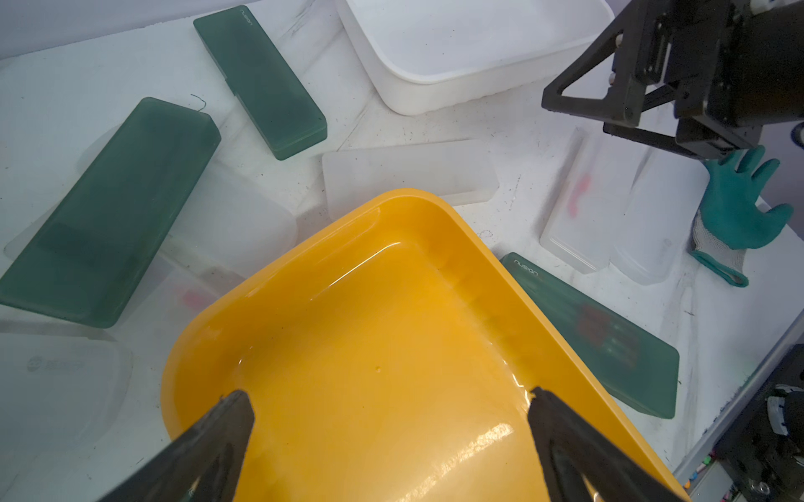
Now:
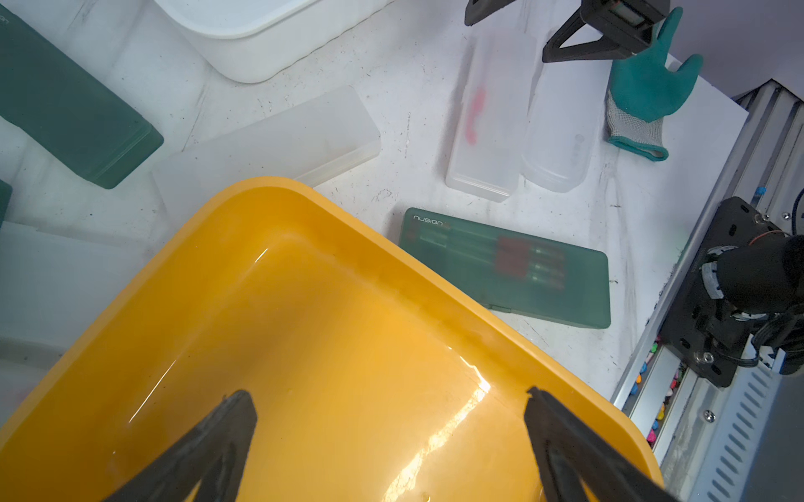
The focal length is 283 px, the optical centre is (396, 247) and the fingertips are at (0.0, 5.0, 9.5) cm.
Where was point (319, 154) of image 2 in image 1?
[448, 185]
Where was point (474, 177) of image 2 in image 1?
[569, 244]
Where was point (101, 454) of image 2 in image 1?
[231, 360]
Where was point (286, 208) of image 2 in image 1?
[419, 219]
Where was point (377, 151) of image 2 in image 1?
[488, 197]
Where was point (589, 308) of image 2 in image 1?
[655, 395]
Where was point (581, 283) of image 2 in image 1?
[651, 370]
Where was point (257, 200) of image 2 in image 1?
[404, 206]
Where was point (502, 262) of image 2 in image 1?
[583, 325]
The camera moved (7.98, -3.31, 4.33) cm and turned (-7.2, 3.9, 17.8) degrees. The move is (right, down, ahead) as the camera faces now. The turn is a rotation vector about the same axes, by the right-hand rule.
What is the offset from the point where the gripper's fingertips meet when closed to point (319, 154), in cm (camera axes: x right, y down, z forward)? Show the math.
Same point in image 1: (448, 185)
Lens distortion: small
With the camera's turn undone = (448, 185) rotated by (7.2, -3.9, -17.8) degrees = (403, 137)
Parallax in x = 403 - 319 = 84 px
Pixels from centre = 403 - 396 = 7 px
Depth = (focal length × move right - pixels from centre × move ahead) / parallax = (283 × 7.98 - 7 × 4.33) / 84 = (2258.34 - 30.31) / 84 = 2228.03 / 84 = 26.5 cm
Right of the camera ≈ -7.2 cm
Down from the camera ≈ -8.2 cm
From the fingertips = (right, down, depth) - fingertips = (-7.2, -8.2, 26.5) - (0.0, 5.0, 9.5) = (-7.2, -13.2, 17.0) cm
If I closed now, would that point be between the fingertips? no
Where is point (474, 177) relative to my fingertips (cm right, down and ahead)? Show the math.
Same point in image 1: (569, 244)
Lens distortion: small
With the camera's turn undone = (569, 244) rotated by (7.2, -3.9, -17.8) degrees = (533, 160)
Parallax in x = 533 - 474 = 59 px
Pixels from centre = 533 - 396 = 137 px
Depth = (focal length × move right - pixels from centre × move ahead) / parallax = (283 × 7.98 - 137 × 4.33) / 59 = (2258.34 - 593.21) / 59 = 1665.13 / 59 = 28.2 cm
Right of the camera ≈ 7.8 cm
Down from the camera ≈ -6.6 cm
From the fingertips = (right, down, depth) - fingertips = (7.8, -6.6, 28.2) - (0.0, 5.0, 9.5) = (7.8, -11.6, 18.7) cm
If I closed now, would that point be between the fingertips? no
